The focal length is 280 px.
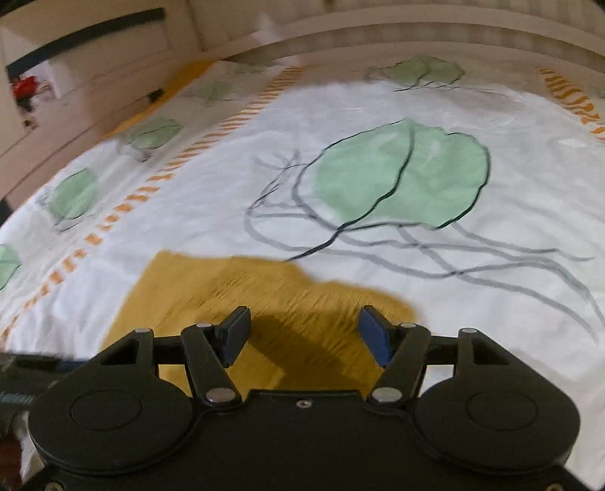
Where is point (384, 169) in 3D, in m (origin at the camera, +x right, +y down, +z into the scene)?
(0.091, -0.089, 0.307)

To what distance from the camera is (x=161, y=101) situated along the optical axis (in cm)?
81.1

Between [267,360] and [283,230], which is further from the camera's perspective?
[283,230]

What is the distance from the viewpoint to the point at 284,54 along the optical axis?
3.077 ft

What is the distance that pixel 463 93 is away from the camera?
458 mm

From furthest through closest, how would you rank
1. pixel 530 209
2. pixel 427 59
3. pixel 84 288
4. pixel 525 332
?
1. pixel 427 59
2. pixel 84 288
3. pixel 530 209
4. pixel 525 332

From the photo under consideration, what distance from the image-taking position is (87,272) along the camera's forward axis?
303mm

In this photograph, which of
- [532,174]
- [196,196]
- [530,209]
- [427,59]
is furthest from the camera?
[427,59]

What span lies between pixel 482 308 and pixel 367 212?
140mm

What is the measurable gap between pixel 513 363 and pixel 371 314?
6.4cm

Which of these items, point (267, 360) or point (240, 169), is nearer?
point (267, 360)

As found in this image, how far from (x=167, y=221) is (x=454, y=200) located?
345 mm

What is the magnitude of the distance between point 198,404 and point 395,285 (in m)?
0.157

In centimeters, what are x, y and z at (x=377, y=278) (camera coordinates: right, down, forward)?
(5.1, 2.2, 19.4)

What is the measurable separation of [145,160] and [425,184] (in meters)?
0.624

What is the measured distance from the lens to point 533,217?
0.185m

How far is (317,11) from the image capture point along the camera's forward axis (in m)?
0.780

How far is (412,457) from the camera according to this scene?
3.8 cm

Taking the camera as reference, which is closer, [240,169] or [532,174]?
[532,174]

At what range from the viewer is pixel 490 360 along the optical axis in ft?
0.223

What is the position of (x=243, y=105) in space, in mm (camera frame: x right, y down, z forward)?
(-175, -399, 711)

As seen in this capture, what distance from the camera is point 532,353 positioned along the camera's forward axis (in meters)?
0.116

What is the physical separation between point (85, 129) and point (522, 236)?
1126 millimetres
